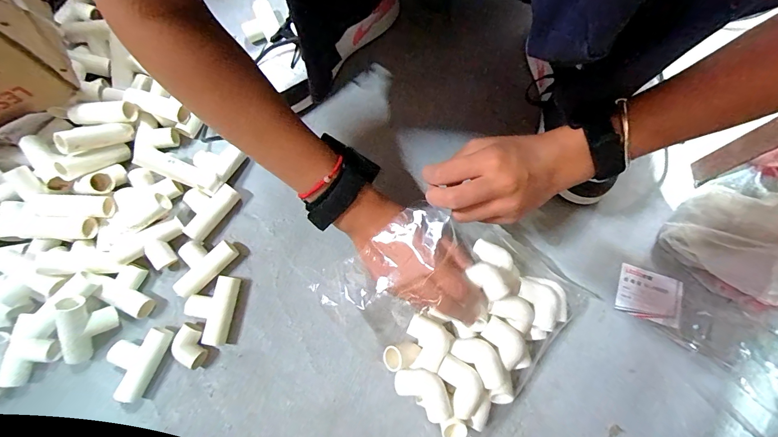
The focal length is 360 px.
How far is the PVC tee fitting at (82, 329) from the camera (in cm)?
37.6
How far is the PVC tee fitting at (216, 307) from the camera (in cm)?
40.2
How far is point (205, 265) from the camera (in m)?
0.40
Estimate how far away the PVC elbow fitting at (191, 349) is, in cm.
38.7
